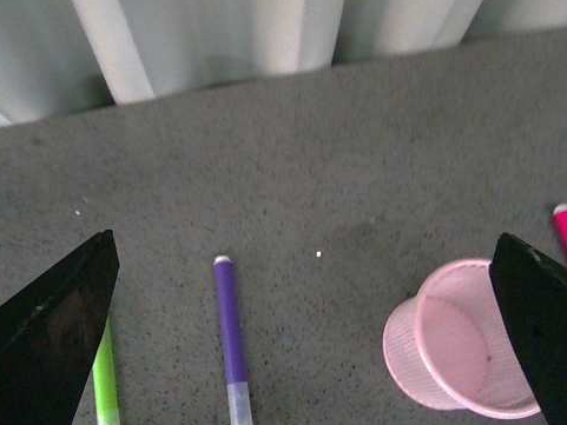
### So in this frame, is the gripper off to the left or the right of the purple pen at (235, 364)?
right

### If the goal is to widen the gap to the purple pen at (235, 364), should the gripper travel up or down in the image?
up

